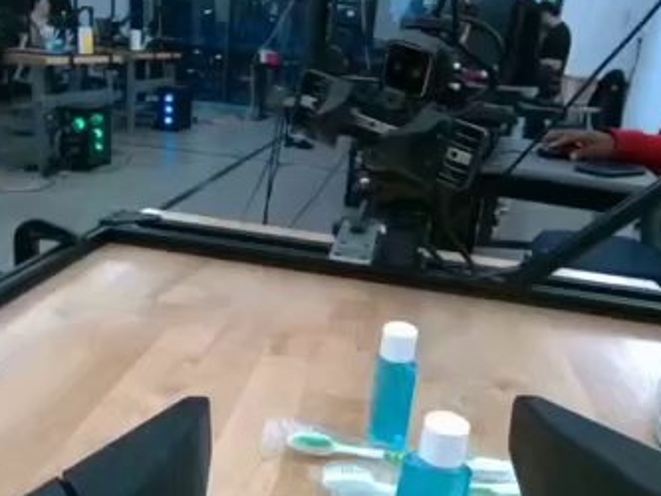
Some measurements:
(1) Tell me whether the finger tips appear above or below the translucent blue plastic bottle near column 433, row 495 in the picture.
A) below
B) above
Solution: B
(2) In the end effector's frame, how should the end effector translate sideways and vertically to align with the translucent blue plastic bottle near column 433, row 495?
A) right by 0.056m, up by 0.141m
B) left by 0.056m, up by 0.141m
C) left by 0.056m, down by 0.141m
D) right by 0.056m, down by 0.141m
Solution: D
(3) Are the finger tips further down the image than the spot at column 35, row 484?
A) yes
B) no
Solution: B
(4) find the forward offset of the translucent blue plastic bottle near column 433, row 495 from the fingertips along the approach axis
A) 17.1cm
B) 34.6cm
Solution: A
